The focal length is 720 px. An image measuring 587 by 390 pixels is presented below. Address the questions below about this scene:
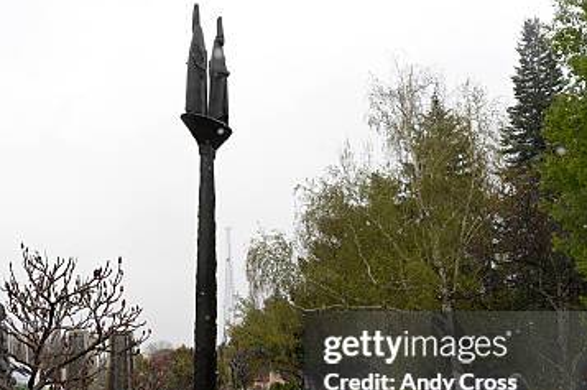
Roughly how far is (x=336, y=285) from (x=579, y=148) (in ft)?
41.6

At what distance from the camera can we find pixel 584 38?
14804 mm

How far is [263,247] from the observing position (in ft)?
105

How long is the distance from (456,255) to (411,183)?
9.39ft

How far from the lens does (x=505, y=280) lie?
27.5m

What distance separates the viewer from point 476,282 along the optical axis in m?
25.3

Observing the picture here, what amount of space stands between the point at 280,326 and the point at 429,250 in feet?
25.3

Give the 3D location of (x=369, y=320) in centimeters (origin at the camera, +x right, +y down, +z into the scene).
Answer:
(275, 458, 2663)

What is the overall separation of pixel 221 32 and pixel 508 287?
25.2 metres

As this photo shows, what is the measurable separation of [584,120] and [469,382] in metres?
12.3

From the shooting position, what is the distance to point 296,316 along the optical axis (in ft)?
95.0

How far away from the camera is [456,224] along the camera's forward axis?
23.7m

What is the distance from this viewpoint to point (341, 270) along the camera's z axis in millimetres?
25601

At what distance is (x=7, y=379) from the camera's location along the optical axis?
6.74m

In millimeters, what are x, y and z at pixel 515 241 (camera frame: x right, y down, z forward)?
(7862, 1684, 26790)

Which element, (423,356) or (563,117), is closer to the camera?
(563,117)

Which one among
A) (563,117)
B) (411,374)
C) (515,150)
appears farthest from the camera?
(515,150)

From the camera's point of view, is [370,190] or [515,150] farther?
[515,150]

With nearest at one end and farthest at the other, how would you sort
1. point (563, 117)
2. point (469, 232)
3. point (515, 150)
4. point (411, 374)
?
point (563, 117)
point (469, 232)
point (411, 374)
point (515, 150)

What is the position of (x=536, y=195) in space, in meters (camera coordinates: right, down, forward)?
(8.71, 0.05, 27.31)

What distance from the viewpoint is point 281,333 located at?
2861 cm

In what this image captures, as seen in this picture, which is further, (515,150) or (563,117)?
(515,150)

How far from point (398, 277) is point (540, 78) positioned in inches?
699
